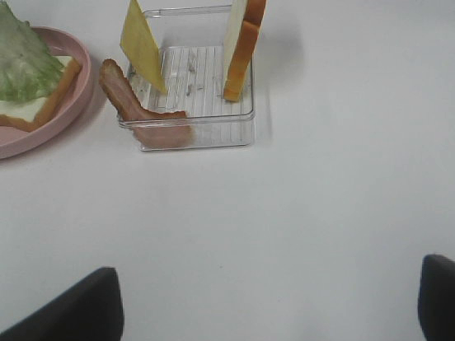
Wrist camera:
**Question:** From the camera's view, does the bacon strip at (x=114, y=84) sit to the right or to the left of the pink plate at (x=15, y=142)?
**Answer:** Right

**Question:** To land on the bacon strip at (x=114, y=84), should the pink plate at (x=15, y=142) move up or down on screen?
**Answer:** Up

